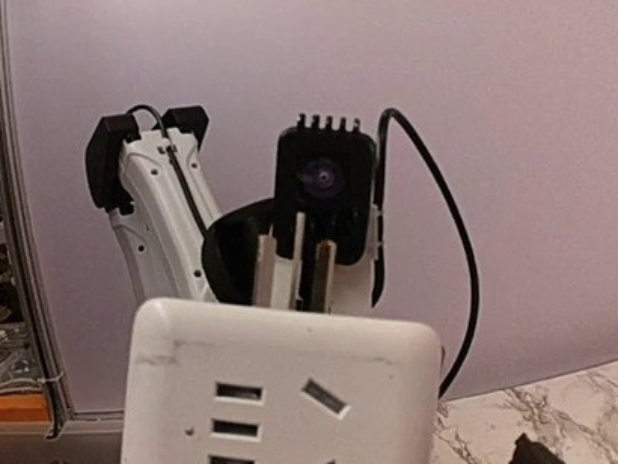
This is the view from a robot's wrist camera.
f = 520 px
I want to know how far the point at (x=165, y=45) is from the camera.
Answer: approx. 656 millimeters
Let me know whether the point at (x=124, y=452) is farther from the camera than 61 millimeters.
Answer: yes
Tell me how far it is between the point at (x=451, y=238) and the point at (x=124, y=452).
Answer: approx. 707 millimeters
